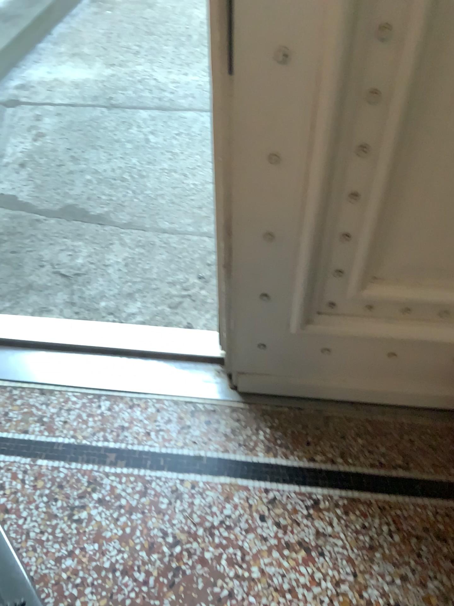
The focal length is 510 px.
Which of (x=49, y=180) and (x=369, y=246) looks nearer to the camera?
(x=369, y=246)

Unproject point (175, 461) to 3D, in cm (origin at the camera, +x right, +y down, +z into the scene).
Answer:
(-14, 45, 139)

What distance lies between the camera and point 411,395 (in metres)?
1.44

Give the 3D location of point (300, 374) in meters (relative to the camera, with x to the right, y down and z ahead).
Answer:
(0.21, 0.22, 1.44)

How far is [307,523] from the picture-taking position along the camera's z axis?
1271 mm

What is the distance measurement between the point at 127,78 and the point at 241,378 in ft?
8.14

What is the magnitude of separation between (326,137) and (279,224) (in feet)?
0.72

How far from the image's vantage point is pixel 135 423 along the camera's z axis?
1479 millimetres

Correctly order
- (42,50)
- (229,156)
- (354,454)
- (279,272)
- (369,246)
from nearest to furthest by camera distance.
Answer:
(229,156), (369,246), (279,272), (354,454), (42,50)

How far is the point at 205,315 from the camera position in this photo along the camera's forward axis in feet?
5.81

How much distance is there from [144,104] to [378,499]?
2.51m

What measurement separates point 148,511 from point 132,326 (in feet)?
2.08

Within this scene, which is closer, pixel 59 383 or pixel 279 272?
pixel 279 272

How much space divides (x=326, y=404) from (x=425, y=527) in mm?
402

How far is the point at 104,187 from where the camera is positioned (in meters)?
2.37

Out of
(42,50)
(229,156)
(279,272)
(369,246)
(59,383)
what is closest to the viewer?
(229,156)

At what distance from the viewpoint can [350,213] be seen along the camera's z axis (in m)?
1.06

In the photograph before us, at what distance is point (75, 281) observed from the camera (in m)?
1.90

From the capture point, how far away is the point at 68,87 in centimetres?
315

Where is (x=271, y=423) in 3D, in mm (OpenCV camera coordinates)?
(133, 369, 1468)

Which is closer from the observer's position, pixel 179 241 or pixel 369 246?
pixel 369 246

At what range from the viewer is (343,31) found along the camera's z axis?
81cm

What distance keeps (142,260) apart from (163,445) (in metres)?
0.80
